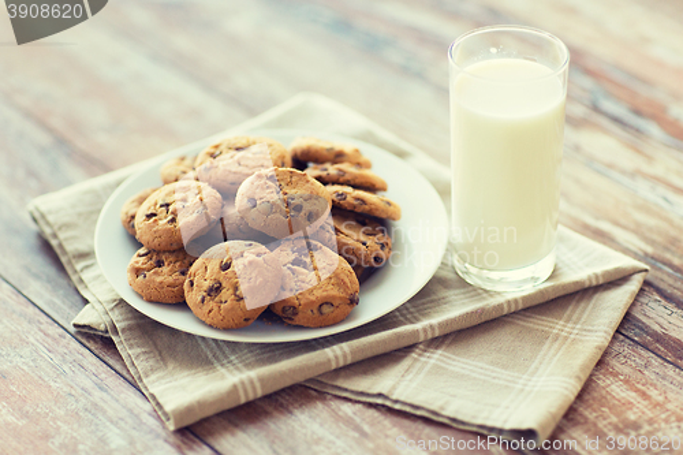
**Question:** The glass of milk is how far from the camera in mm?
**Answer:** 555 mm.

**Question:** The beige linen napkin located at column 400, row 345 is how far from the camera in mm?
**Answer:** 564 mm.

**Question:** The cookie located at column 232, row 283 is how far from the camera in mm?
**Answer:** 542 mm.

